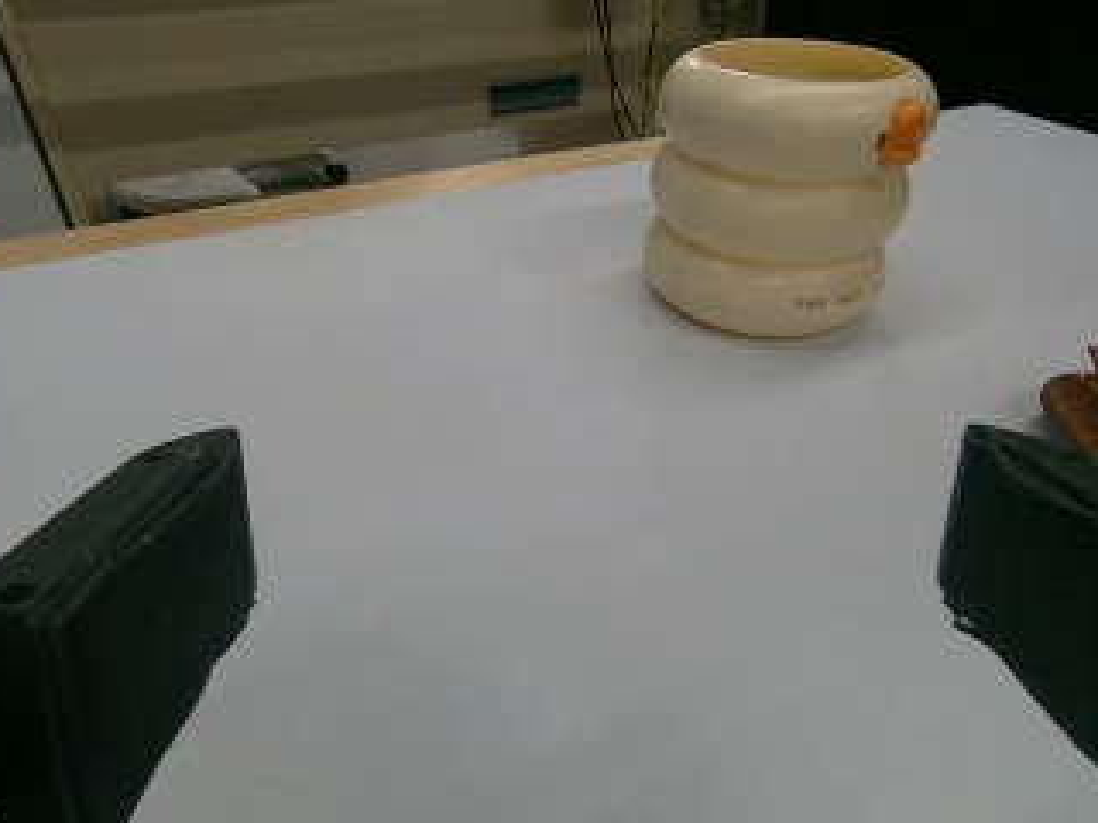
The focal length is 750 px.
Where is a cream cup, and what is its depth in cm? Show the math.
Pixel: (784, 111)
Endpoints: (660, 109), (938, 109)
Span in pixels = 938 - 660 = 278 px
Real span ≈ 9.7 cm
Distance = focal length * real span / span in pixels = 750 * 9.7 / 278 = 26.2 cm
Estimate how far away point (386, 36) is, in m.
1.355
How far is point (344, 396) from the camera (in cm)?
27.6
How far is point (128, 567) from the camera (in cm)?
6.6
